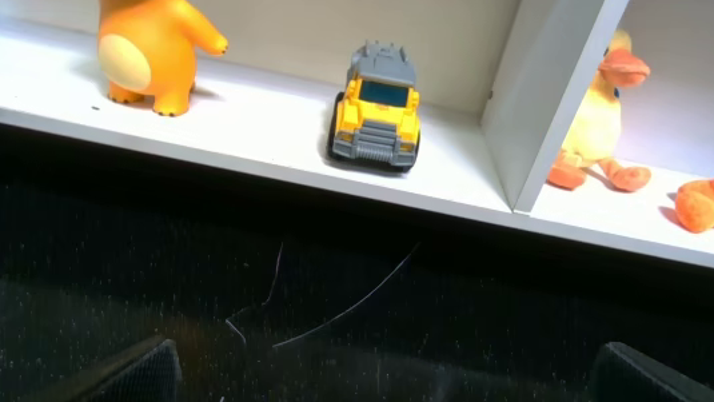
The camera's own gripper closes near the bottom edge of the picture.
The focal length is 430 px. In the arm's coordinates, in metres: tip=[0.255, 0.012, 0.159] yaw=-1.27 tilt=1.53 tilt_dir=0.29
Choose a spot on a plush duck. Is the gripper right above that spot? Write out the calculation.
Plush duck: at (589, 144)
Going straight down, the gripper lands: below the image
Offset right in the image ≈ 0.173 m
Offset up in the image ≈ 0.290 m
Image right, in the arm's axes = (cos(yaw), sin(yaw)) = (cos(-1.27), sin(-1.27)) = (0.296, -0.955)
Image up, in the arm's axes = (-sin(yaw), cos(yaw)) = (0.955, 0.296)
Move = offset right × image right + offset up × image up = 0.173 × (0.296, -0.955) + 0.290 × (0.955, 0.296) = (0.328, -0.079) m
New position = tip + move = (0.255, 0.012) + (0.328, -0.079) = (0.583, -0.067) m
Distance to move = √(0.328² + (-0.079)²) = 0.337 m
Lined up (within 0.02 m)? 0.337 ≥ 0.02, so no
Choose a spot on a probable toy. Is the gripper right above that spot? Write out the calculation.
Probable toy: at (375, 128)
Going straight down, the gripper lands: below the image
Offset right in the image ≈ -0.003 m
Offset up in the image ≈ 0.219 m
Image right, in the arm's axes = (cos(yaw), sin(yaw)) = (cos(-1.27), sin(-1.27)) = (0.296, -0.955)
Image up, in the arm's axes = (-sin(yaw), cos(yaw)) = (0.955, 0.296)
Move = offset right × image right + offset up × image up = -0.003 × (0.296, -0.955) + 0.219 × (0.955, 0.296) = (0.208, 0.068) m
New position = tip + move = (0.255, 0.012) + (0.208, 0.068) = (0.463, 0.080) m
Distance to move = √(0.208² + 0.068²) = 0.219 m
Lined up (within 0.02 m)? 0.219 ≥ 0.02, so no
